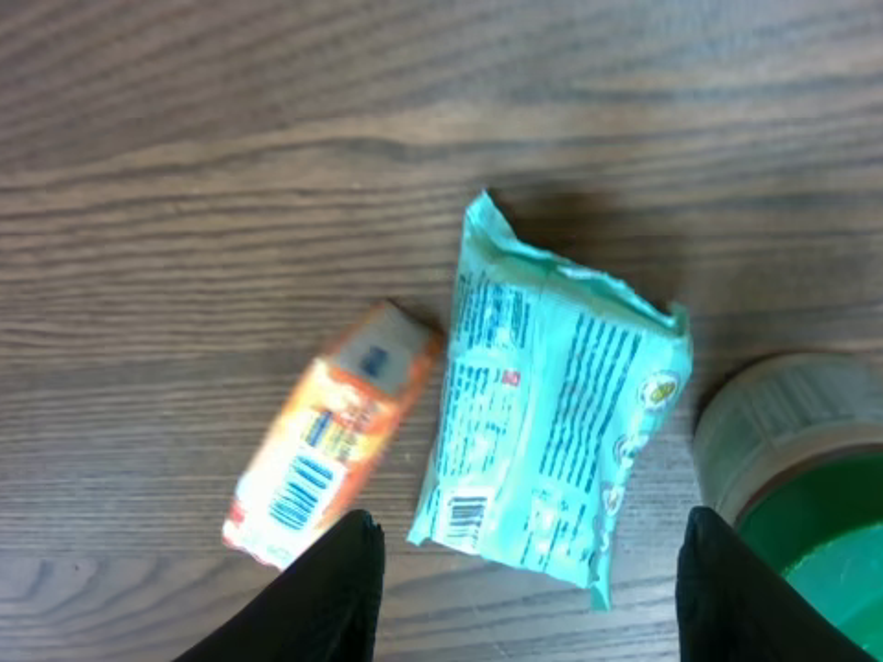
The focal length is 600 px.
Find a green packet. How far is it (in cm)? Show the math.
Position in the image: (567, 355)
Edges: (447, 369), (648, 438)
Size in the image = sqrt((648 - 447)^2 + (438 - 369)^2) = 213 px
Real size: about 5.9 cm
Distance = focal length * real size / size in the image = 600 * 5.9 / 213 = 16.6 cm
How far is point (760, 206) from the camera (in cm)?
17.2
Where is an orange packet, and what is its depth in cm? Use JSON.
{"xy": [355, 394], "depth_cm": 15.7}
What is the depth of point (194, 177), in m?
0.20
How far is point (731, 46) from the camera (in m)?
0.16
